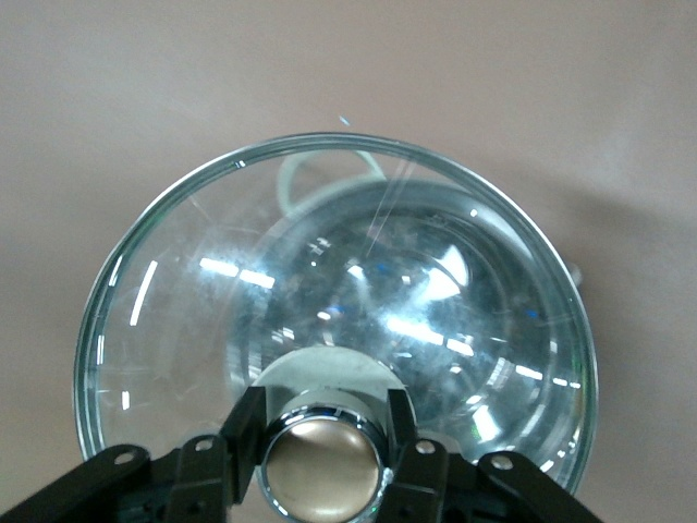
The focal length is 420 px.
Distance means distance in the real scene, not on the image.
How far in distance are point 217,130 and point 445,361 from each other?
309mm

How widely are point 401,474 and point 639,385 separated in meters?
0.409

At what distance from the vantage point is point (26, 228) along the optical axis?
42.1 cm

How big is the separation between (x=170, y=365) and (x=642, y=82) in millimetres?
445

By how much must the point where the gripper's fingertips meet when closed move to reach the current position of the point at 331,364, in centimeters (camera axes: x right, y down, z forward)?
(0.2, -2.2, 1.0)

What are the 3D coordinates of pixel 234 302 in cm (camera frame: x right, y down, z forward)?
(-5.9, 1.8, 21.1)

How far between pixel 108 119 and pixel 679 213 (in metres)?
0.547

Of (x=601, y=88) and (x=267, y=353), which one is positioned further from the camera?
(x=601, y=88)

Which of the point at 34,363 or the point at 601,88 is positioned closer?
the point at 601,88

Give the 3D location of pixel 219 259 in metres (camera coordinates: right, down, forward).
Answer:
(-0.065, -0.003, 0.207)

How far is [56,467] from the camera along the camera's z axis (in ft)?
1.450

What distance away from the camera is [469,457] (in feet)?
0.680

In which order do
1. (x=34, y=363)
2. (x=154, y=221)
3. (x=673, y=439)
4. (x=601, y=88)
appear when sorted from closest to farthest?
(x=154, y=221) < (x=601, y=88) < (x=673, y=439) < (x=34, y=363)

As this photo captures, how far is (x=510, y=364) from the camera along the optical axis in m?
0.215

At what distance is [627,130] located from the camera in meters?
0.381

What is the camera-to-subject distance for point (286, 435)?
0.465ft

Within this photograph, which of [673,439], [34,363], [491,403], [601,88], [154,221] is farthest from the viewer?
[34,363]

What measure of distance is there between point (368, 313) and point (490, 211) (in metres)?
0.082

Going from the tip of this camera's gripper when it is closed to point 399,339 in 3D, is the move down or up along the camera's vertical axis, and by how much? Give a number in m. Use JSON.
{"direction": "up", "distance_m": 0.022}

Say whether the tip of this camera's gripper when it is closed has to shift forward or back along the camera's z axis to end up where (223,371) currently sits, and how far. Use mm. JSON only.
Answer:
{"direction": "forward", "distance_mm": 53}

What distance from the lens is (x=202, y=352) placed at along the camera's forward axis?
0.714 feet

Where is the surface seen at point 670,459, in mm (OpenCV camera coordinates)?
(311, 188, 409)

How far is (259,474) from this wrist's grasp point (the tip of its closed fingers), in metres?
0.031

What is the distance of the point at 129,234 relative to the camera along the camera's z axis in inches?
7.53

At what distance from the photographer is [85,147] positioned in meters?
0.409

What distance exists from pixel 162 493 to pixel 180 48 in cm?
40.7

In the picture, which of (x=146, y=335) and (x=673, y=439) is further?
(x=673, y=439)
